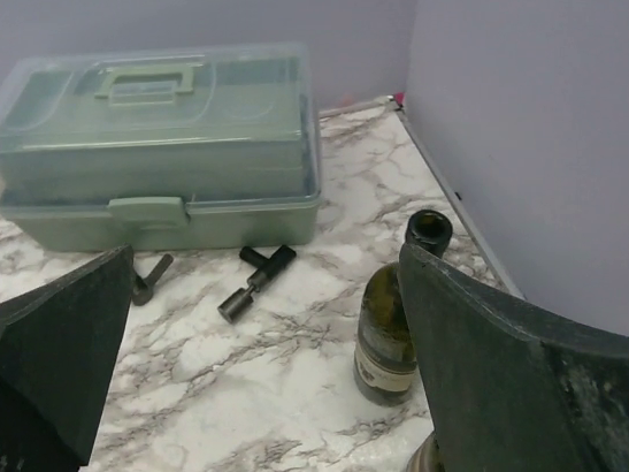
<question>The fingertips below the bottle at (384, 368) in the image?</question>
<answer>no</answer>
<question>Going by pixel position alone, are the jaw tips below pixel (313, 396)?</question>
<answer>no</answer>
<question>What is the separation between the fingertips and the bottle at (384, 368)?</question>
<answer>30.6 cm</answer>
